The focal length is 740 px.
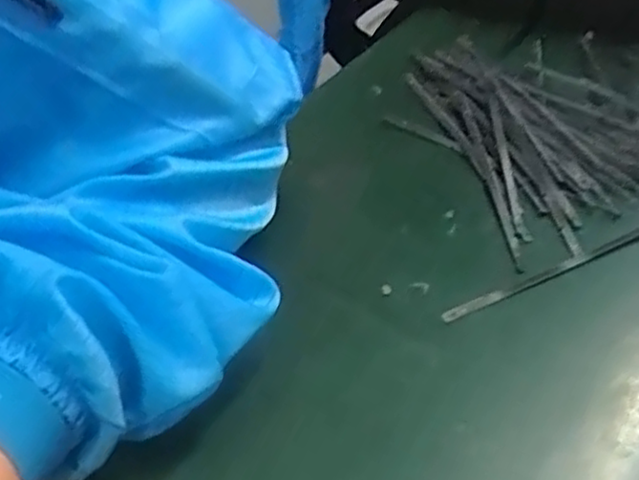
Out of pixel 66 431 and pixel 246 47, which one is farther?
pixel 246 47

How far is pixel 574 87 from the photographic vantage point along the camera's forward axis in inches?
15.42

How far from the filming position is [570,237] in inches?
12.82

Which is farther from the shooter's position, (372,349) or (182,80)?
(372,349)

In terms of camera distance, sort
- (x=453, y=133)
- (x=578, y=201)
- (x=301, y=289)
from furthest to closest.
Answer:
(x=453, y=133) → (x=578, y=201) → (x=301, y=289)

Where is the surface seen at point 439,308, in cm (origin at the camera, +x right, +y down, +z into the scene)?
(4.8, 2.7, 29.5)

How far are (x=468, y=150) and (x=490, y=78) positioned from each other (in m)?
0.057

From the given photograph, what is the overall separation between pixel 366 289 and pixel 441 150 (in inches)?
4.40

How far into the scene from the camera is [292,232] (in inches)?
13.43

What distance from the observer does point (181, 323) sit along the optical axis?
229 millimetres

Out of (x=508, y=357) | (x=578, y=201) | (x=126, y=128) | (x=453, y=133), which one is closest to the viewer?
(x=126, y=128)

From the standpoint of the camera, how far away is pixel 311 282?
0.314m

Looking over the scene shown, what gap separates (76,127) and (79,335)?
7.5 cm

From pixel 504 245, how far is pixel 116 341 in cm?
18.0

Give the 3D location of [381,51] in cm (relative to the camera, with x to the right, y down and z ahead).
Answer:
(3.7, -11.4, 44.6)

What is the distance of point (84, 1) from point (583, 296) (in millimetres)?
216

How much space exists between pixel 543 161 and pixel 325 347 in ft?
0.531

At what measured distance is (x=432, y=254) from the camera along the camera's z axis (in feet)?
1.061

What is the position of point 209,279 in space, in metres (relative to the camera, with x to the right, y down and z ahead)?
(-0.036, 0.013, 0.240)

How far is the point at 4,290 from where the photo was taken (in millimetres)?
210

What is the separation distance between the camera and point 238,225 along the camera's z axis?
0.269m

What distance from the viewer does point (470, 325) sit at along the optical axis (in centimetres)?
29.5

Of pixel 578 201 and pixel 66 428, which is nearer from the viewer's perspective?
pixel 66 428
